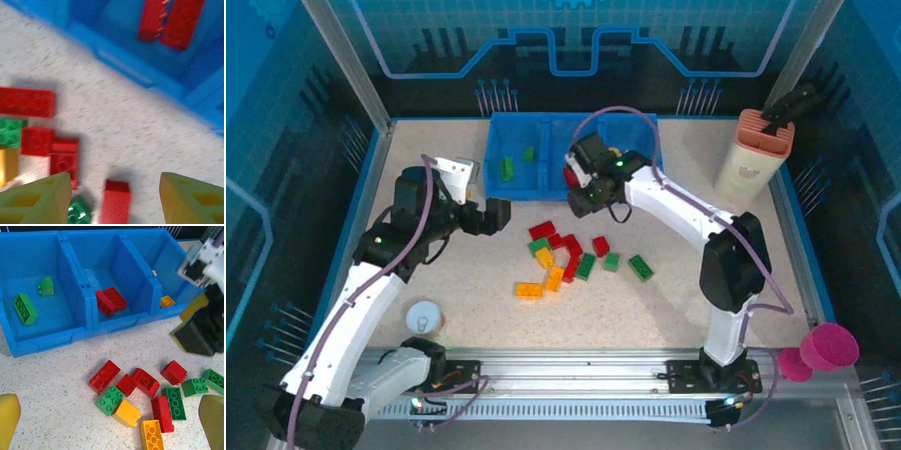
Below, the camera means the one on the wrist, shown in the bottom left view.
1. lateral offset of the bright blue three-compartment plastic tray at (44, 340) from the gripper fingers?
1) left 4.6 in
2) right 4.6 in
1)
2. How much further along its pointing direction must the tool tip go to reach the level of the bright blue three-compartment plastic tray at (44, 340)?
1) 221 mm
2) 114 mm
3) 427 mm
1)
